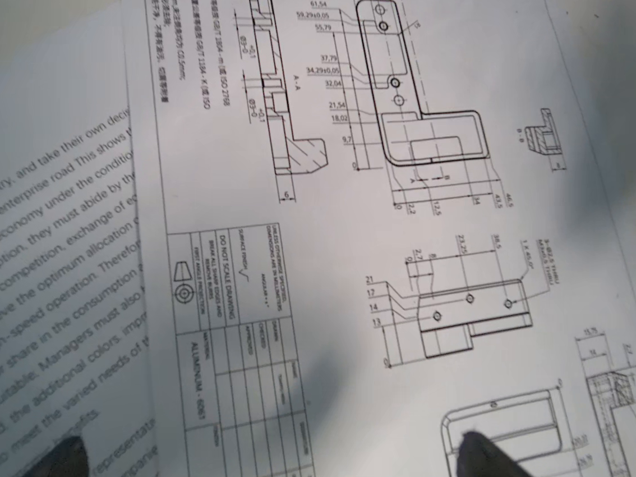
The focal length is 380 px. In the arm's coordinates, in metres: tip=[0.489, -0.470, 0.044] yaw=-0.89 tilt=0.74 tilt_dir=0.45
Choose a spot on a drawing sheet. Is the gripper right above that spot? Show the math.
Drawing sheet: at (398, 289)
Going straight down, the gripper lands at: (249, 426)
Gap right in the image: about 0.055 m
Gap up in the image: about 0.041 m
Image right, in the arm's axes = (cos(yaw), sin(yaw)) = (cos(-0.89), sin(-0.89)) = (0.629, -0.777)
Image up, in the arm's axes = (-sin(yaw), cos(yaw)) = (0.777, 0.629)
Move = gap right * image right + gap up * image up = 0.055 * (0.629, -0.777) + 0.041 * (0.777, 0.629) = (0.066, -0.017) m
Target = tip + move = (0.489, -0.470) + (0.066, -0.017) = (0.555, -0.487) m
Distance to move = sqrt(0.066^2 + (-0.017)^2) = 0.068 m
Lined up (within 0.02 m)? 0.068 >= 0.02, so no
